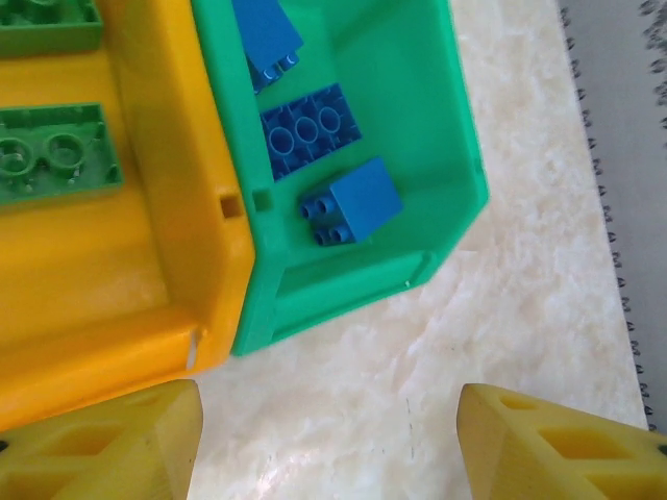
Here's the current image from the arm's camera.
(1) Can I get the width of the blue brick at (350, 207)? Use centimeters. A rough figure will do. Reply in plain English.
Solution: I'd say 3cm.
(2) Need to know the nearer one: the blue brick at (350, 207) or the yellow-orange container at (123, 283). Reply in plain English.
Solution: The yellow-orange container is closer to the camera.
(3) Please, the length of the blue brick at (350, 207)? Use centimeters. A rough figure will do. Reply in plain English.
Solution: I'd put the blue brick at (350, 207) at 5cm.
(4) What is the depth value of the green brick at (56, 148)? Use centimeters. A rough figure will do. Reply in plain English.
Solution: Roughly 15cm from the viewpoint.
